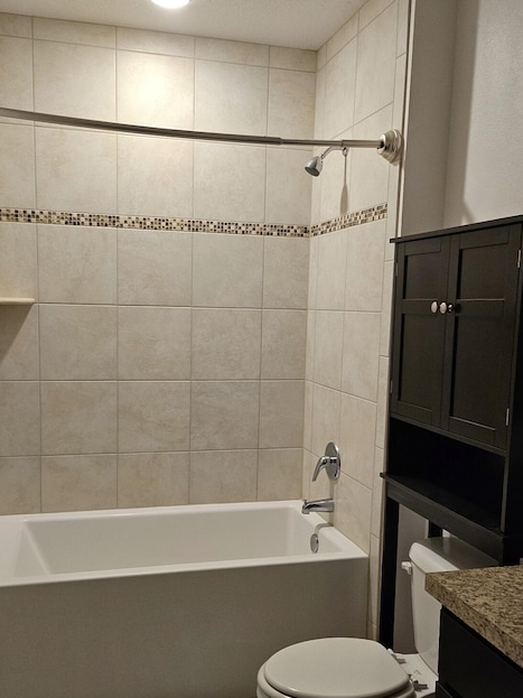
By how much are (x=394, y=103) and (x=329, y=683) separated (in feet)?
6.55

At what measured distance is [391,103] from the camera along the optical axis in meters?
2.60

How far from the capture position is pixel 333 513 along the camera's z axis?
3027 millimetres

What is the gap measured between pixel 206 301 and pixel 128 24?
1.24 metres

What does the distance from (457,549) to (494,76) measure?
1483mm

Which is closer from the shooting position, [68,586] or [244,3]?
[68,586]

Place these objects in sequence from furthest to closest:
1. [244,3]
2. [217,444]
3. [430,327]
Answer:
1. [217,444]
2. [244,3]
3. [430,327]

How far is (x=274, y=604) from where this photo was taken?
2.60 m

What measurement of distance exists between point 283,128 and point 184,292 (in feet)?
3.00

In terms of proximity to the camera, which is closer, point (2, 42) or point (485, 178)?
point (485, 178)

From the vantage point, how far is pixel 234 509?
10.7 feet

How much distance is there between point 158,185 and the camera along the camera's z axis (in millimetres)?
3159

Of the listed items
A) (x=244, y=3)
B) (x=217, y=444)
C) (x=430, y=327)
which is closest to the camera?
(x=430, y=327)

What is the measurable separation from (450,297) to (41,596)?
5.59 ft

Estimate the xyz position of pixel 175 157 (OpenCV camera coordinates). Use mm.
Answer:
(-397, -873, 3173)

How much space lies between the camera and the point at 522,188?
81.7 inches

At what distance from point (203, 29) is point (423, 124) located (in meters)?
1.18

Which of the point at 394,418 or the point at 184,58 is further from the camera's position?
the point at 184,58

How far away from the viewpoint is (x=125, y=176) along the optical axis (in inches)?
123

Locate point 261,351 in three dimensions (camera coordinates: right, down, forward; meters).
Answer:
(0.00, 0.01, 3.34)

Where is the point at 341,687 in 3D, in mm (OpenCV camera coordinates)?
(227, 964, 1875)

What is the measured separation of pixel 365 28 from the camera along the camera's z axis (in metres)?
2.80

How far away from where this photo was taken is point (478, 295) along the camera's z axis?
1.82 m
